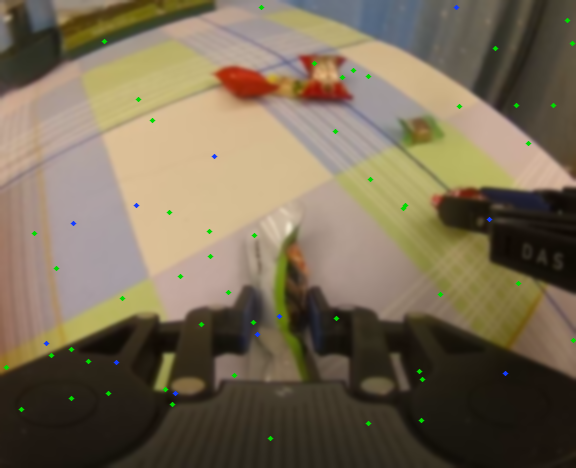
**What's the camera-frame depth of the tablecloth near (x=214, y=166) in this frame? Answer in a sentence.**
In camera coordinates, the tablecloth near (x=214, y=166) has a depth of 24.0 cm.

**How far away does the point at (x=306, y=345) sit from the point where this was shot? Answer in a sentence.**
From where the picture was taken, the point at (x=306, y=345) is about 13.5 cm away.

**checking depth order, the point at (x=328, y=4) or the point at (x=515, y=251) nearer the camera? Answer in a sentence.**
Of the point at (x=328, y=4) and the point at (x=515, y=251), the lower depth value goes to the point at (x=515, y=251).

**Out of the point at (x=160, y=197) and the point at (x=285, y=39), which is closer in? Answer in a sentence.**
Checking the point at (x=160, y=197) against the point at (x=285, y=39), the one with less depth is the point at (x=160, y=197).

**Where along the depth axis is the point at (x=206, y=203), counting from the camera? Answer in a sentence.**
Seen from the camera, the point at (x=206, y=203) lies at a depth of 22.0 cm.

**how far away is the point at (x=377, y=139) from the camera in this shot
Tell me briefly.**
The point at (x=377, y=139) sits 26.3 cm from the camera.

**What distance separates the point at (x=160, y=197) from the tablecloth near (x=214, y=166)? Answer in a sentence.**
From the point at (x=160, y=197) to the tablecloth near (x=214, y=166) it is 4.7 cm.

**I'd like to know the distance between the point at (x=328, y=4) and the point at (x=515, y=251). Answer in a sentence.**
The point at (x=328, y=4) and the point at (x=515, y=251) are 83.0 cm apart.

